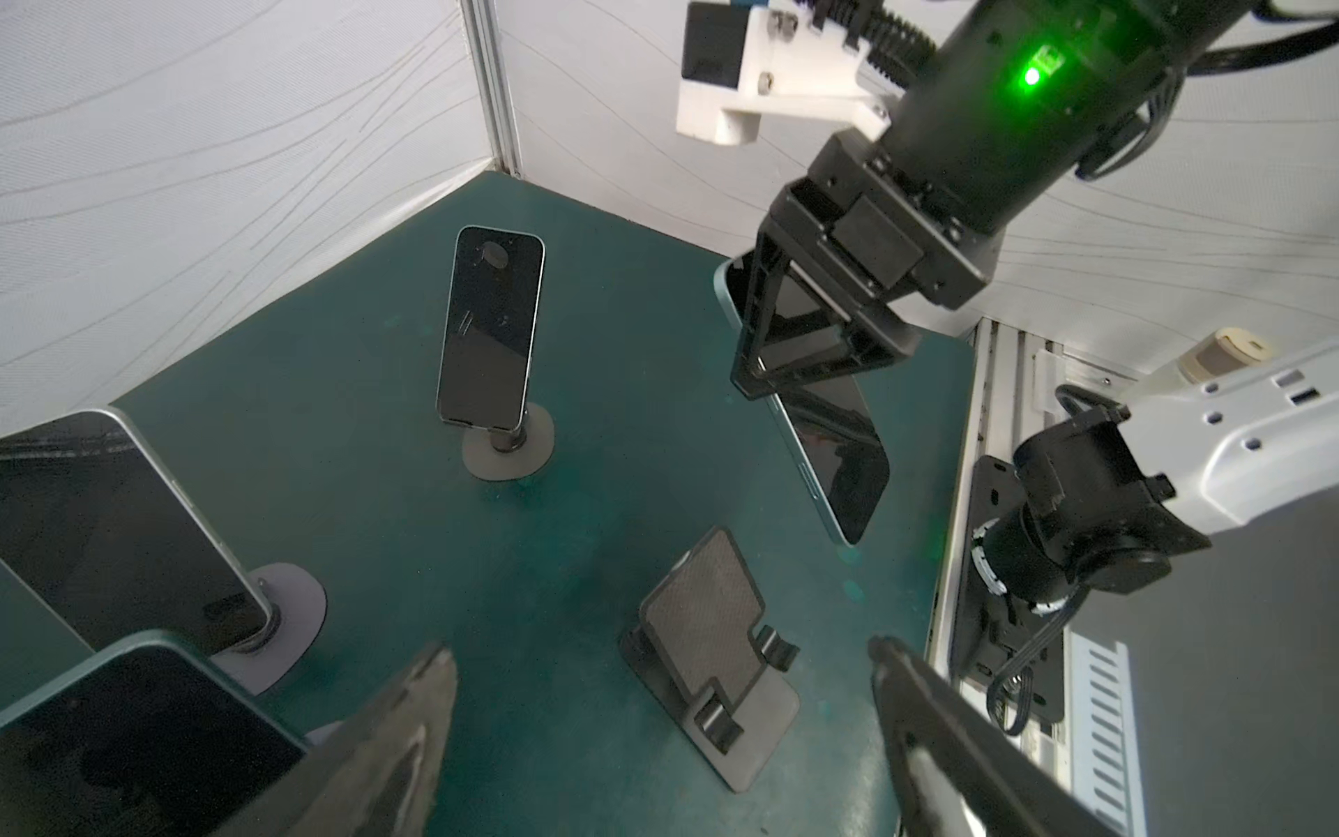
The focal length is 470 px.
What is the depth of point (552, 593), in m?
0.35
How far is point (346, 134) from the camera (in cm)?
54.4
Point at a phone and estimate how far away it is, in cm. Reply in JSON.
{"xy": [499, 259], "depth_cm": 36.2}
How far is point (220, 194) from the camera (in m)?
0.46
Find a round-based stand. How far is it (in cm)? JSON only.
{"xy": [495, 466], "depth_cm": 41.2}
